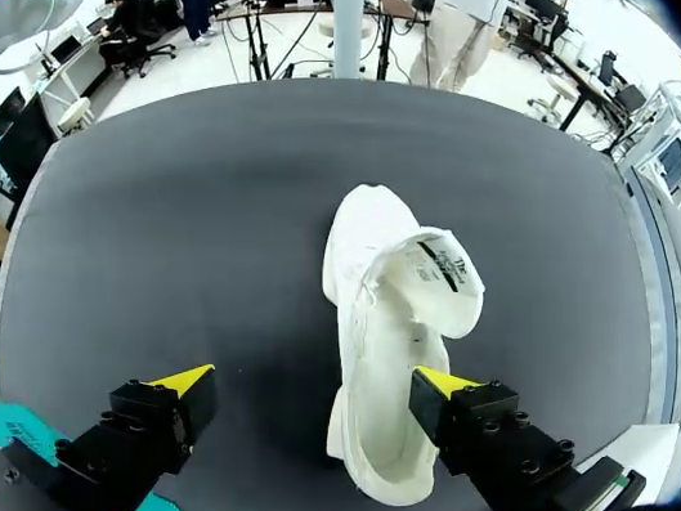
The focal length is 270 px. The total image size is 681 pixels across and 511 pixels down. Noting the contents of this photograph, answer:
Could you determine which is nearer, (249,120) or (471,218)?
(471,218)

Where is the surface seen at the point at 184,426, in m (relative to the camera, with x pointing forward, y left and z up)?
(0.064, 0.049, -0.055)

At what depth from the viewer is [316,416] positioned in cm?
23.1

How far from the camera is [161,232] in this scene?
29.7cm

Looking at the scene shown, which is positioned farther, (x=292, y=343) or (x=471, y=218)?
(x=471, y=218)

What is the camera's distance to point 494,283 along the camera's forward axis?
291mm

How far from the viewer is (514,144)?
1.293ft

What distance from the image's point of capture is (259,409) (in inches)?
9.06

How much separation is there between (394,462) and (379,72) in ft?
4.327

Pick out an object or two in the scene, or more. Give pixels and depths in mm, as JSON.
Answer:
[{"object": "shoe", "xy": [390, 326], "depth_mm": 172}]

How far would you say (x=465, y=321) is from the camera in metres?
0.133

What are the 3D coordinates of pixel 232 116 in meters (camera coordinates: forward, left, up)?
(0.378, 0.171, 0.231)

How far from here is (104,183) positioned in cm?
33.0

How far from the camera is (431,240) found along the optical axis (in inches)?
4.94

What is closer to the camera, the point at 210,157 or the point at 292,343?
the point at 292,343

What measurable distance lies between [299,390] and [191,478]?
0.573ft

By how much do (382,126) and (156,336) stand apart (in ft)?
1.367

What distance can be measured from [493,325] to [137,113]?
0.728 meters
